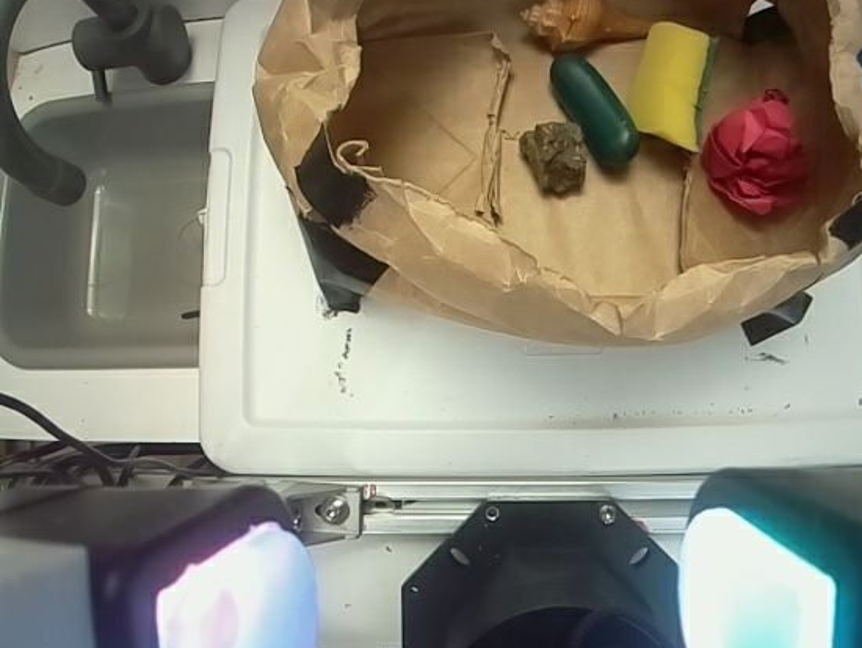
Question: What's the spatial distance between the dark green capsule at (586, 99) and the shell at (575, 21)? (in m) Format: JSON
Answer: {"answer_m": 0.047}

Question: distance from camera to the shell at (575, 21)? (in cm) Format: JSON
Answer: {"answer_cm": 28.0}

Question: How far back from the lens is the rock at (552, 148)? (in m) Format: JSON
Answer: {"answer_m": 0.267}

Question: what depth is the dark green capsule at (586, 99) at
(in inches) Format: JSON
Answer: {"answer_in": 10.9}

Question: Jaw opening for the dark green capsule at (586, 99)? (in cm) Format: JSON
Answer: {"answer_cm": 2.4}

